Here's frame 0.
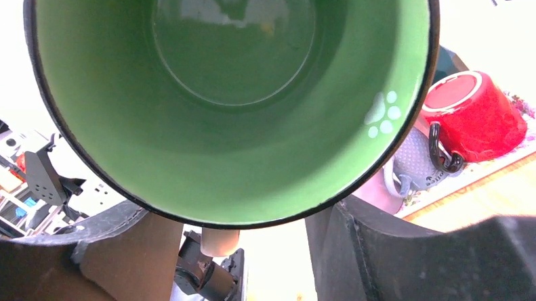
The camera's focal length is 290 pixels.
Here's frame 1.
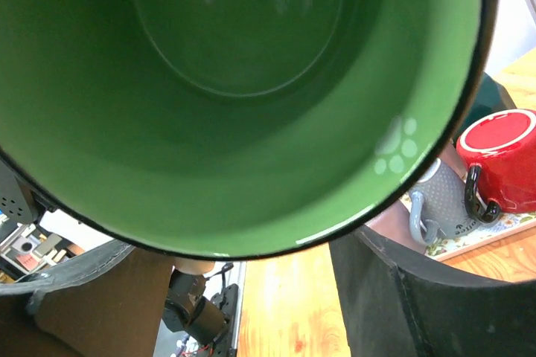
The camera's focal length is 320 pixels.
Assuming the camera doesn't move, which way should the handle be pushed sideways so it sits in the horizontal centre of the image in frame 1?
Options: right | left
left
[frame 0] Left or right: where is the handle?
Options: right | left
right
